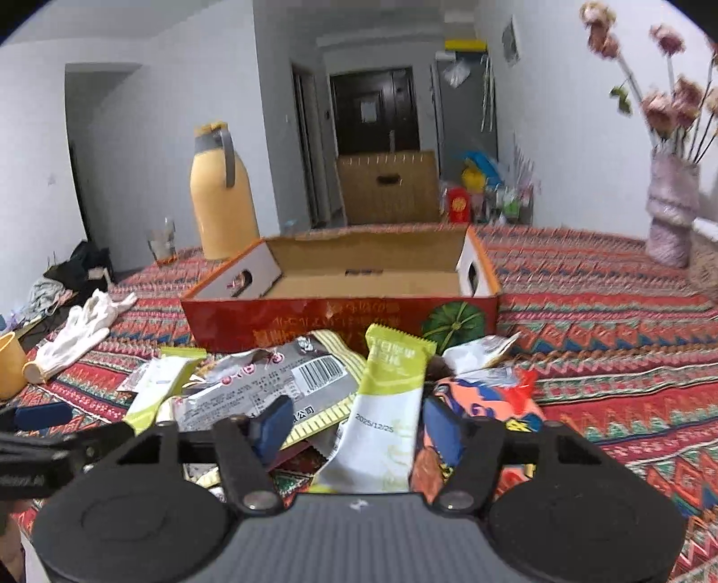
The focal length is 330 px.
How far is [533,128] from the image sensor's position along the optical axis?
5.125 ft

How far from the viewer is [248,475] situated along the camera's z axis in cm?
6.4

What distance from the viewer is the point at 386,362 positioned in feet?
0.77

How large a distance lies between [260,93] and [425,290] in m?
2.77

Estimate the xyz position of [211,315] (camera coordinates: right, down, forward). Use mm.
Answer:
(-156, -10, 327)

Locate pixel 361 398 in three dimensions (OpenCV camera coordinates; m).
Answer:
(0.000, 0.046, 0.200)

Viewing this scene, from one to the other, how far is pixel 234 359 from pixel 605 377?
12.84 inches

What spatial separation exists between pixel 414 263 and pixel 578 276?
0.27m

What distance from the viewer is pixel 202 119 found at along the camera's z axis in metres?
2.37

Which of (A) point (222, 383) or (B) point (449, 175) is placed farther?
(B) point (449, 175)

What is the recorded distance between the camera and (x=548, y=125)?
132.7 centimetres

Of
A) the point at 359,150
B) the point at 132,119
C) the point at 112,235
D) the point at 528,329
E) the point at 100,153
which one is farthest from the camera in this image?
the point at 359,150

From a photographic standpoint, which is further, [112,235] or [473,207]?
[112,235]

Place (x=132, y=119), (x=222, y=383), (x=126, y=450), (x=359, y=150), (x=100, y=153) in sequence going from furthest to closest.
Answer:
(x=359, y=150), (x=100, y=153), (x=132, y=119), (x=222, y=383), (x=126, y=450)

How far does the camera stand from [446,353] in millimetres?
243

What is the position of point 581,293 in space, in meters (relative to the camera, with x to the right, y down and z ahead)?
(0.314, -0.044, 0.399)

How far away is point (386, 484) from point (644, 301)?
0.47 meters

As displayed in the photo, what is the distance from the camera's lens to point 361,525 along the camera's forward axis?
5.0cm

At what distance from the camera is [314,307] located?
0.975 feet

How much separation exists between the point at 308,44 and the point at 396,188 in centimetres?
363.7

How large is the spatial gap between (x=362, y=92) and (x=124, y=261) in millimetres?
3895

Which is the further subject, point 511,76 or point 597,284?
point 511,76

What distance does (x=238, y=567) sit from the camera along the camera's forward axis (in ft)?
0.12
